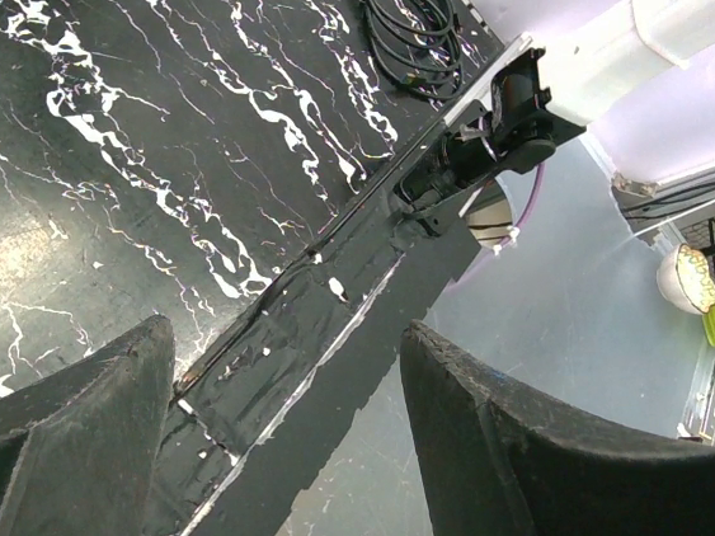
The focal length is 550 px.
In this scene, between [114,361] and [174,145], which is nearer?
[114,361]

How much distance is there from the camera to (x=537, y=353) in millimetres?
623

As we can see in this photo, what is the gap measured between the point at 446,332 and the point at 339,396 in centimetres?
14.5

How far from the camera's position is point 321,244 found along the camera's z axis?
0.488 meters

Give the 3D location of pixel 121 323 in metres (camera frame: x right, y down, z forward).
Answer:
(-0.162, 0.038, 0.362)

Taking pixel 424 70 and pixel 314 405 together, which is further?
pixel 424 70

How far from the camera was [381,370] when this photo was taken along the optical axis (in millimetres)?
486

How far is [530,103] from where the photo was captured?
48.7 cm

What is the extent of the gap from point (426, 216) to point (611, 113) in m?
0.402

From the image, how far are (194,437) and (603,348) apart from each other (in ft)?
1.719

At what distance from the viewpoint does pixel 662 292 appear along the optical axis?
2.695 ft

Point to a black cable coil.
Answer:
(407,13)

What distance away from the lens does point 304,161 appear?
1.630 feet

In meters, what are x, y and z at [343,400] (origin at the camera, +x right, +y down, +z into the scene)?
(-0.012, 0.109, 0.454)

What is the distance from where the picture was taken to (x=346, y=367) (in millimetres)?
464

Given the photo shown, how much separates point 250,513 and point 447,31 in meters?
0.556

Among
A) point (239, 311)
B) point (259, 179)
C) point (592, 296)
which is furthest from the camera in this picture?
point (592, 296)

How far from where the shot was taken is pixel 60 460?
73mm
